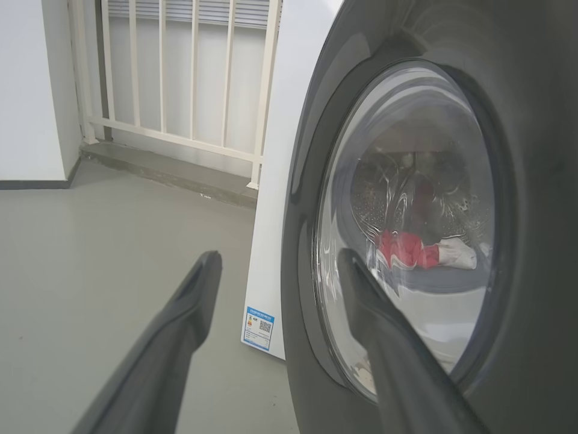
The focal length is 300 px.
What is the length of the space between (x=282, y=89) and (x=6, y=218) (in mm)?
1207

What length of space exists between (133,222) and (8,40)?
0.82 metres

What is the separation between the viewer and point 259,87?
111.6cm

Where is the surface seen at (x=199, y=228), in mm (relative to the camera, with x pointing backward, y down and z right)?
(-1098, 45, -339)

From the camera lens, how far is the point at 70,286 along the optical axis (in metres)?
0.76

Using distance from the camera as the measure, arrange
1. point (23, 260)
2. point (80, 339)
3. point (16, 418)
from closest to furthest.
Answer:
point (16, 418) → point (80, 339) → point (23, 260)

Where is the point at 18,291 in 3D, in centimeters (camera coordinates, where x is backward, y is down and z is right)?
(-72.0, 19.7, -71.0)

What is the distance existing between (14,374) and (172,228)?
0.61 meters

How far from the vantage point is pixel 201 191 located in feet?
4.30

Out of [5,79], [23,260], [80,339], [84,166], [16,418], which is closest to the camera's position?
[16,418]

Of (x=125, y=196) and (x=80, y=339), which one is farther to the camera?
(x=125, y=196)

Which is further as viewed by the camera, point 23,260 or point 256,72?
point 256,72

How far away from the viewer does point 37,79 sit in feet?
3.43

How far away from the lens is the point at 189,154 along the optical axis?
1.38 meters

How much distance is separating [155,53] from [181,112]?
25.7cm

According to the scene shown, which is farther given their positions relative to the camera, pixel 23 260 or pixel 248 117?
pixel 248 117

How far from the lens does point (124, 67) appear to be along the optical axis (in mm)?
1248

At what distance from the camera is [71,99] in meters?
1.24

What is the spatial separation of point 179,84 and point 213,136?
25.5 cm

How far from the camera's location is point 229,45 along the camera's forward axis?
3.447 feet

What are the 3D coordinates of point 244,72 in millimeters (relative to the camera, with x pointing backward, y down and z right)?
(-1112, -562, -173)

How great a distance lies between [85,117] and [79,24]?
0.41m

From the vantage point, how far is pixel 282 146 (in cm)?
47.3
